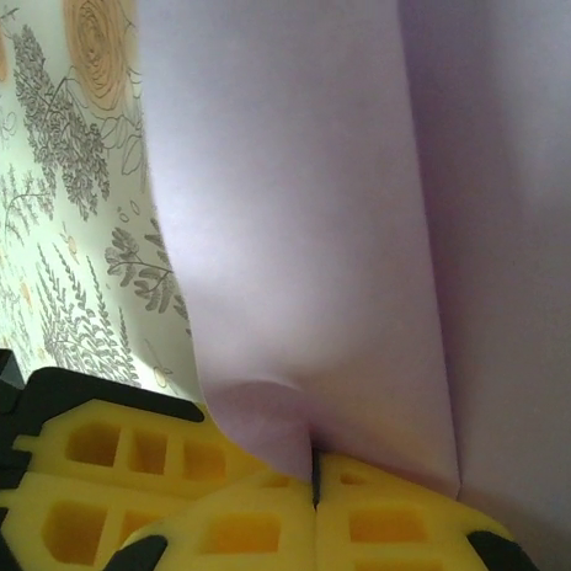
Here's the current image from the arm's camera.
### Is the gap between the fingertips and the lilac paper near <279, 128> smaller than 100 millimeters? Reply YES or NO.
YES

